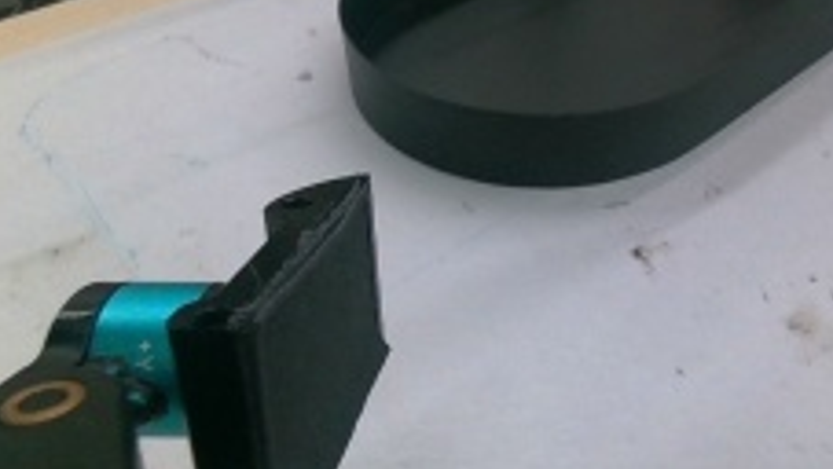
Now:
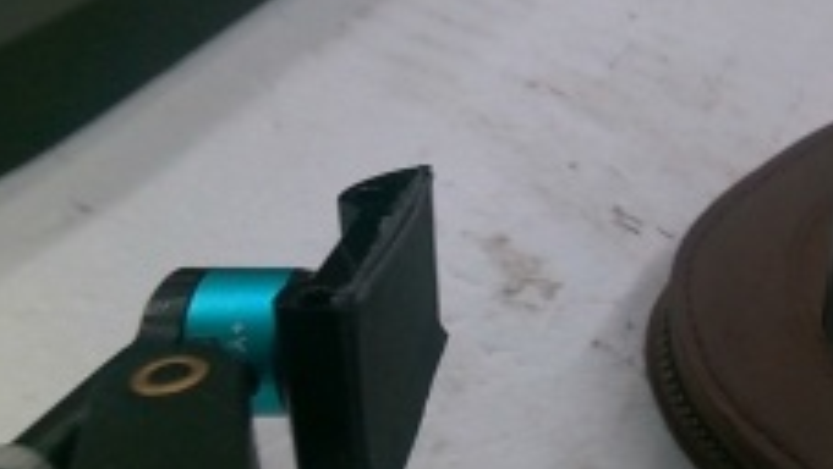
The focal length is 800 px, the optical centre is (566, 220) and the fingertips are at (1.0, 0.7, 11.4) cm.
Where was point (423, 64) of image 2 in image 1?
out of view
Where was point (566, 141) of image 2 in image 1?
out of view
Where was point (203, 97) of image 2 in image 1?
[772, 130]
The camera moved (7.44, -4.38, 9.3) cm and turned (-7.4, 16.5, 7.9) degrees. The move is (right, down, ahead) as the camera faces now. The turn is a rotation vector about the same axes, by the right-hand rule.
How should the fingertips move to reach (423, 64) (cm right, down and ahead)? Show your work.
Same point in image 1: out of view, so can't triangulate
Depth: about 21.9 cm
Right of the camera = (x - centre x) * depth / focal length = (423 - 566) * 21.9 / 800 = -3.9 cm
Down from the camera = (y - centre y) * depth / focal length = (64 - 220) * 21.9 / 800 = -4.3 cm
Offset = (right, down, depth) - fingertips = (-3.9, -4.3, 21.9) - (1.0, 0.7, 11.4) = (-4.9, -5.0, 10.5) cm
If I closed now, would that point be between the fingertips? no
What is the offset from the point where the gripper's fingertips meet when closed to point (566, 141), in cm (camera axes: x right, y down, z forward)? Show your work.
Same point in image 1: out of view, so can't triangulate
Depth: about 20.7 cm
Right of the camera = (x - centre x) * depth / focal length = (566 - 566) * 20.7 / 800 = 0.0 cm
Down from the camera = (y - centre y) * depth / focal length = (141 - 220) * 20.7 / 800 = -2.0 cm
Offset = (right, down, depth) - fingertips = (0.0, -2.0, 20.7) - (1.0, 0.7, 11.4) = (-1.0, -2.7, 9.3) cm
If I closed now, would that point be between the fingertips? no
